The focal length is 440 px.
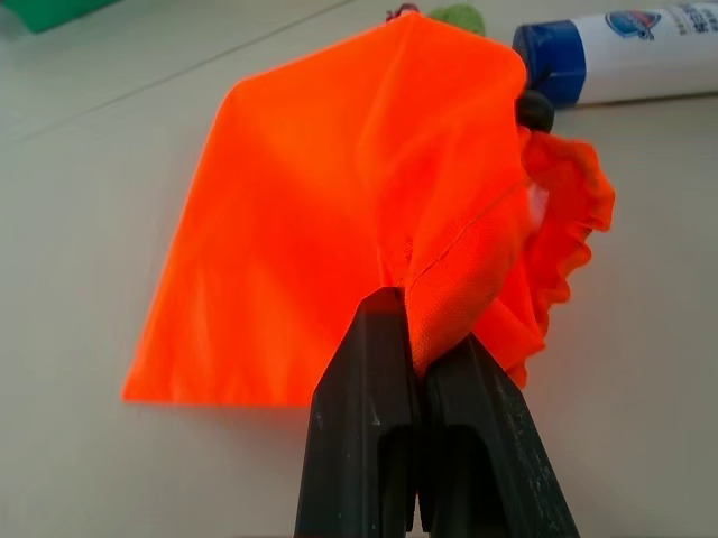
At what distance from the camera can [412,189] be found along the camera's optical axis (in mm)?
95

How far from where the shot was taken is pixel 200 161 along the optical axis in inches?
7.73

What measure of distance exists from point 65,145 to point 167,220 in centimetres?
10.2

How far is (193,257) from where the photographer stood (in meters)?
0.16

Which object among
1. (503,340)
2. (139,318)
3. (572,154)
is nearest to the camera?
(503,340)

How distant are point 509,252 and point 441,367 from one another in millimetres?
21

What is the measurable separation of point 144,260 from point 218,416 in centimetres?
7.7

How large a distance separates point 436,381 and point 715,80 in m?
0.21

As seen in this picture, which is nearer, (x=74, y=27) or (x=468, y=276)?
(x=468, y=276)

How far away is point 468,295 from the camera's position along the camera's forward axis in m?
0.07

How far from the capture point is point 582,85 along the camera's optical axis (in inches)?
7.45

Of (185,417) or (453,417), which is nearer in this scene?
(453,417)

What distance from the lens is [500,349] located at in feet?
0.27

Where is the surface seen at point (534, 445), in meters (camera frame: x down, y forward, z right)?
(0.024, 0.060, 0.024)

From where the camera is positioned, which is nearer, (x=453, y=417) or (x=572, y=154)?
(x=453, y=417)

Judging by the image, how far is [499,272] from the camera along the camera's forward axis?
0.07 meters

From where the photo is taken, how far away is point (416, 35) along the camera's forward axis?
0.13 meters

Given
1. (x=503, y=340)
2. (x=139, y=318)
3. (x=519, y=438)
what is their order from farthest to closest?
(x=139, y=318), (x=503, y=340), (x=519, y=438)

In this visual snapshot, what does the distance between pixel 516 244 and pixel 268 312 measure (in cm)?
9.1

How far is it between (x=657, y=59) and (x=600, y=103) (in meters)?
0.03

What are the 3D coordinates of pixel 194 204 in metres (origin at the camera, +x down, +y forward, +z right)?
(-0.027, 0.179, -0.066)

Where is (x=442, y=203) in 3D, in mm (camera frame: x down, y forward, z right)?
(-12, 79, 15)

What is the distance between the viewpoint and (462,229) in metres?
0.07
